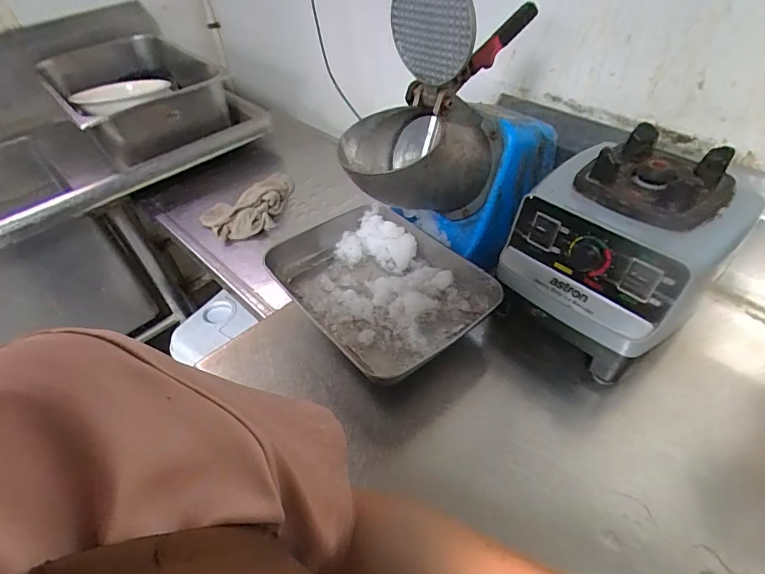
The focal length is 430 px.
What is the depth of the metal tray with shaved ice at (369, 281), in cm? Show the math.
Edge pixels: (320, 223), (447, 349)
Actual size ≈ 22.5 cm
Size in the image = √((447 - 320)² + (349 - 223)²) = 179 px
Distance = focal length × actual size / size in the image = 430 × 22.5 / 179 = 54.1 cm
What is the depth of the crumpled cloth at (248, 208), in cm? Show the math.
Edge pixels: (203, 226), (291, 179)
Actual size ≈ 20.2 cm
Size in the image = √((291 - 203)² + (226 - 179)²) = 100 px
Distance = focal length × actual size / size in the image = 430 × 20.2 / 100 = 86.9 cm
